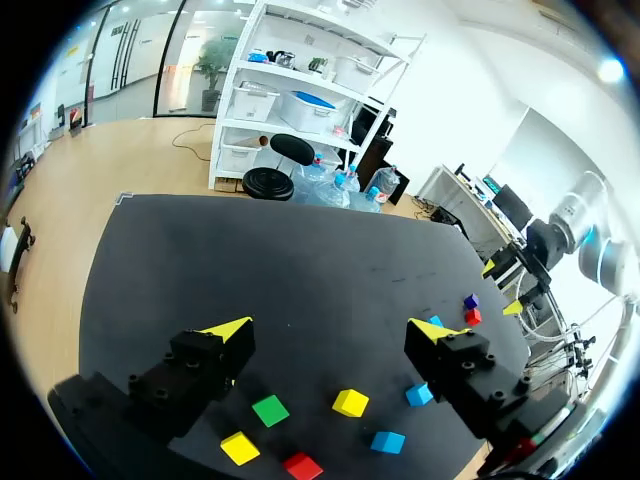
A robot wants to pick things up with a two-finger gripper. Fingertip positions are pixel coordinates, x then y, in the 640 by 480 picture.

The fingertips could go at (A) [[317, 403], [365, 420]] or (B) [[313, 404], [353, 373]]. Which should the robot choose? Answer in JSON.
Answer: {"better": "A", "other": "slips"}

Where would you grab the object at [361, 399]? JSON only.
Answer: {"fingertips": [[326, 420], [365, 388]]}

